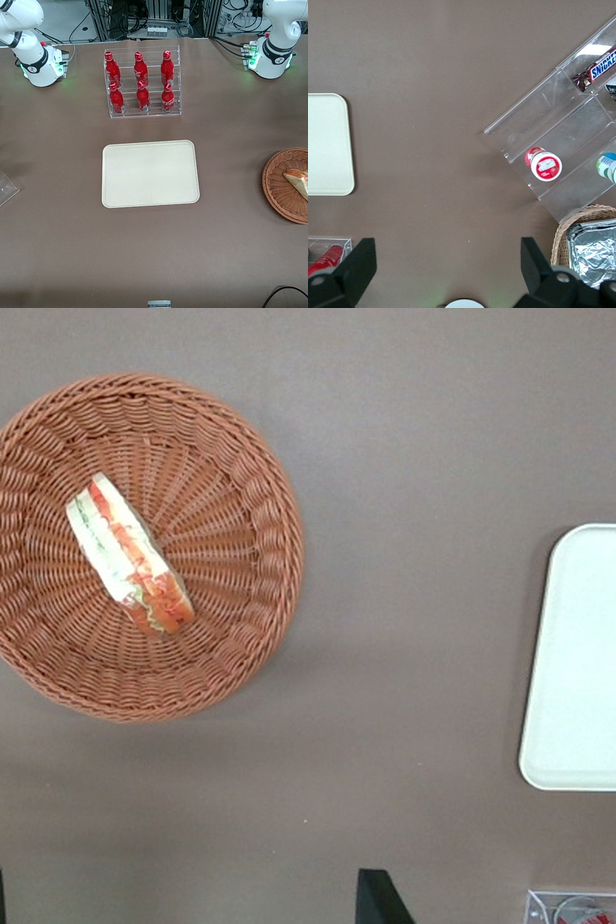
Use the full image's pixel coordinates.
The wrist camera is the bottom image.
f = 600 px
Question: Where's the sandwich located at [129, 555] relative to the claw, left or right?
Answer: left

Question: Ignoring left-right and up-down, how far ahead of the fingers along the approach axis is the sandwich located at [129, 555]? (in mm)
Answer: roughly 317 millimeters

